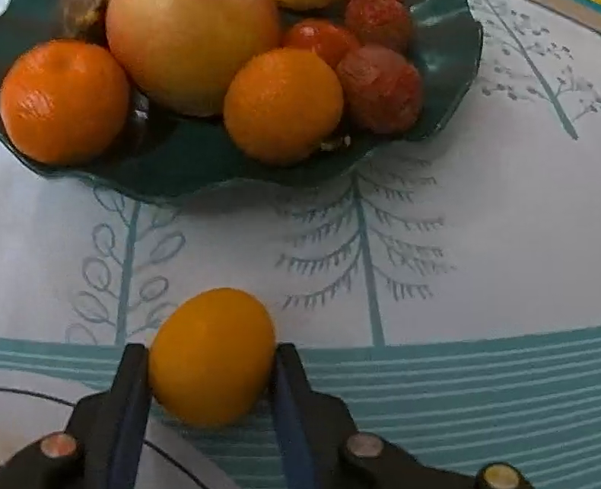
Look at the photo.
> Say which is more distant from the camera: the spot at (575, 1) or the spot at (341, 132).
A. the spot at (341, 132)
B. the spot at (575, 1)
B
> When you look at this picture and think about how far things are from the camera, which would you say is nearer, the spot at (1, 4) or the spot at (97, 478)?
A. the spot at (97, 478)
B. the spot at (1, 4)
A
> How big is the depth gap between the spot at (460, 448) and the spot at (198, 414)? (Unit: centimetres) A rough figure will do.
2 cm.
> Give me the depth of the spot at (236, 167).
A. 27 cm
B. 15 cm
B
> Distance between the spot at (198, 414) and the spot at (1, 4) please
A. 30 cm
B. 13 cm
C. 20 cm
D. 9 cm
A
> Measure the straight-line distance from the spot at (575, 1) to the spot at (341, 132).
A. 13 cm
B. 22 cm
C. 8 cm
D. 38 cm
B
